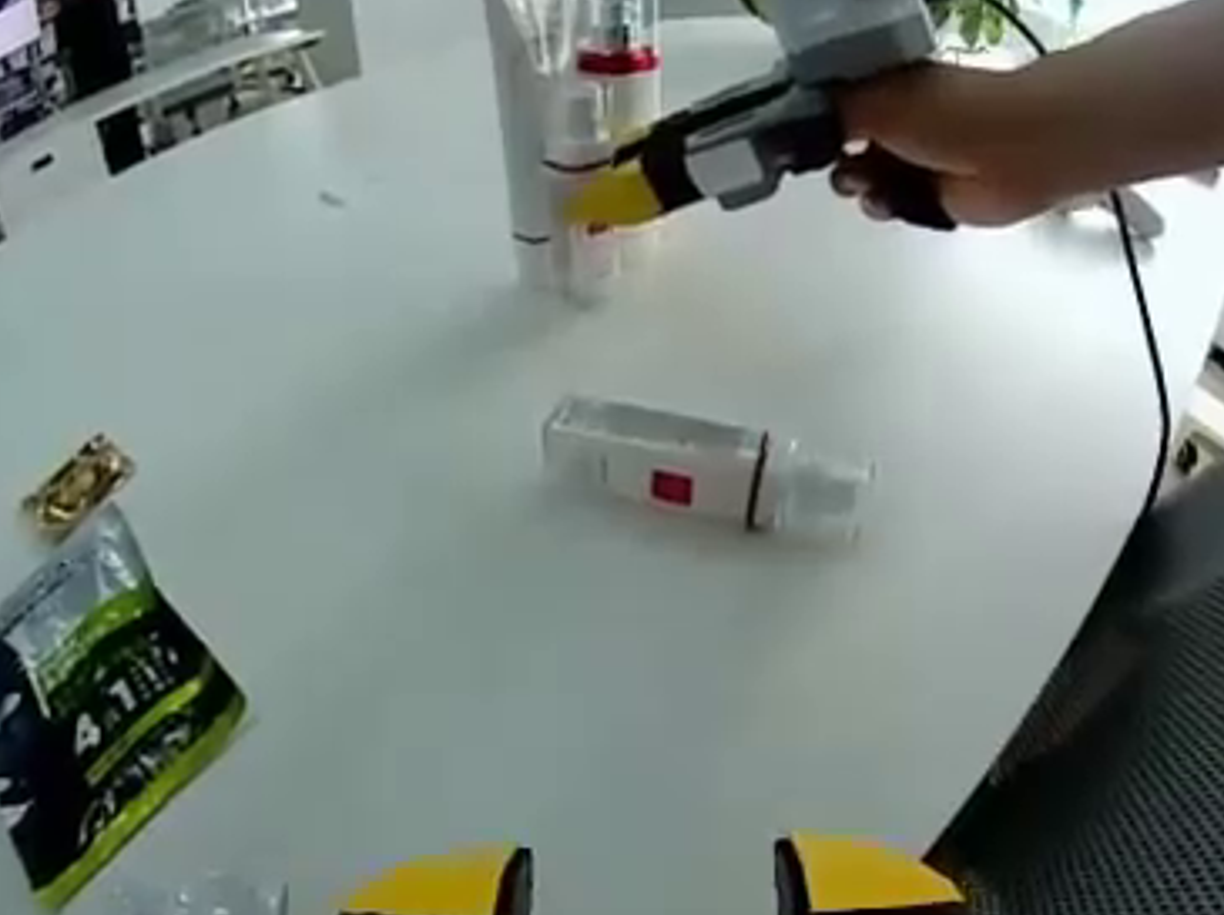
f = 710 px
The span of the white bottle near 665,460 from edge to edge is 0.033 m.
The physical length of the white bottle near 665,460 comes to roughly 0.120 m.
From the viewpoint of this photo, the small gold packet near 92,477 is 0.282 m away.
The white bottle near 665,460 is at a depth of 0.256 m.
